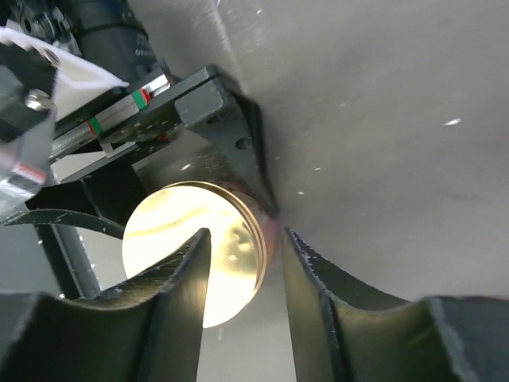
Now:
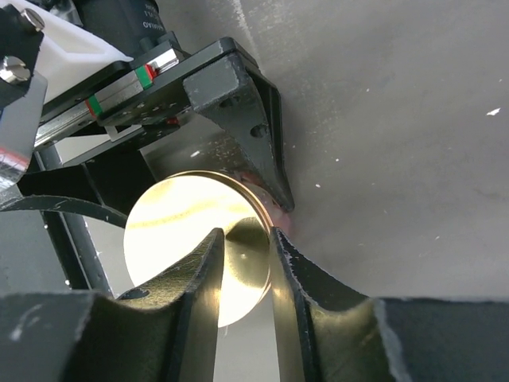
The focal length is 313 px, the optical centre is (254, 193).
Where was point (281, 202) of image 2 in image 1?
[267, 208]
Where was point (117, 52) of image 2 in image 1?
[115, 78]
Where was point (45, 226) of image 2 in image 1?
[40, 241]
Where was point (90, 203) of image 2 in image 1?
[88, 215]
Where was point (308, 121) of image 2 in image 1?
[289, 134]
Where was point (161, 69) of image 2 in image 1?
[155, 92]
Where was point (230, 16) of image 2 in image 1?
[215, 40]
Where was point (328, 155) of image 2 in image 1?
[308, 165]
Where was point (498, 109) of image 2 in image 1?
[457, 119]
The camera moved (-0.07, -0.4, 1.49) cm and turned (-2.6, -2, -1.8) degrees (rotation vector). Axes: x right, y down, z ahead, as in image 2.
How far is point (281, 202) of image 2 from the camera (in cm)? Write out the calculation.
Same point in image 1: (267, 208)
Lens distortion: small
With the camera's turn undone = (267, 208) rotated by (2.6, 2, 1.8) degrees = (278, 194)
Parallax in y = 194 - 202 = -8 px, too small to triangulate
Depth by eye ≈ 19.5 cm
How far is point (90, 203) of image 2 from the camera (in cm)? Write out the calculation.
Same point in image 1: (88, 215)
Lens distortion: small
With the camera's turn undone = (88, 215) rotated by (2.6, 2, 1.8) degrees = (102, 196)
Parallax in x = 102 - 90 = 12 px
Pixels from centre = 102 - 254 = -152 px
Depth = (focal length · move right - pixels from centre · move ahead) / parallax = (313 · (-0.07) - (-152) · 1.49) / 12 = (-21.91 - (-226.48)) / 12 = 204.57 / 12 = 17.0 cm
